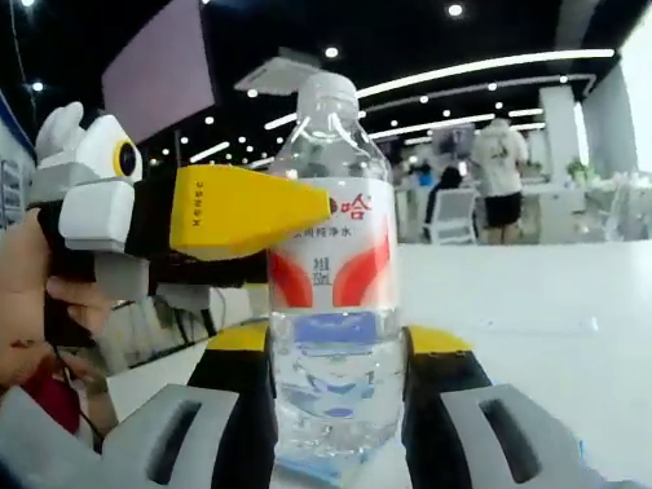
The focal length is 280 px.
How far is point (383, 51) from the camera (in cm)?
334.9
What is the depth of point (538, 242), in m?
2.417
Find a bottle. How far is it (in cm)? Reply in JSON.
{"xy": [334, 290], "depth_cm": 8.5}
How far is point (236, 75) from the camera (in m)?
3.148
